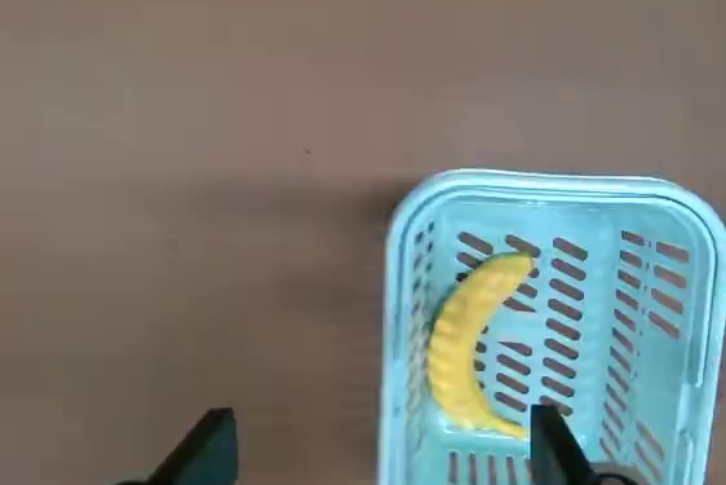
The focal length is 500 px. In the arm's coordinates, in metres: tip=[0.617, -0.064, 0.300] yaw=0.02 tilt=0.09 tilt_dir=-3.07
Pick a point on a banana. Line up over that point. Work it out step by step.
Banana: at (478, 296)
Going straight down, the gripper lands at: (435, 258)
Offset right in the image ~ 0.037 m
Offset up in the image ~ -0.033 m
Image right, in the arm's axes = (cos(yaw), sin(yaw)) = (cos(0.02), sin(0.02)) = (1.000, 0.020)
Image up, in the arm's axes = (-sin(yaw), cos(yaw)) = (-0.020, 1.000)
Move = offset right * image right + offset up * image up = 0.037 * (1.000, 0.020) + (-0.033) * (-0.020, 1.000) = (0.038, -0.032) m
Target = tip + move = (0.617, -0.064) + (0.038, -0.032) = (0.655, -0.096) m
Distance to move = sqrt(0.038**2 + (-0.032)**2) = 0.050 m
Lined up to begin with (within 0.02 m)? 0.050 >= 0.02, so no
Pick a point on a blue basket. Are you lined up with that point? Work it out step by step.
Blue basket: at (610, 335)
Going straight down, the gripper lands at: (435, 258)
Offset right in the image ~ 0.147 m
Offset up in the image ~ -0.064 m
Image right, in the arm's axes = (cos(yaw), sin(yaw)) = (cos(0.02), sin(0.02)) = (1.000, 0.020)
Image up, in the arm's axes = (-sin(yaw), cos(yaw)) = (-0.020, 1.000)
Move = offset right * image right + offset up * image up = 0.147 * (1.000, 0.020) + (-0.064) * (-0.020, 1.000) = (0.148, -0.061) m
Target = tip + move = (0.617, -0.064) + (0.148, -0.061) = (0.765, -0.125) m
Distance to move = sqrt(0.148**2 + (-0.061)**2) = 0.160 m
Lined up (within 0.02 m)? 0.160 >= 0.02, so no
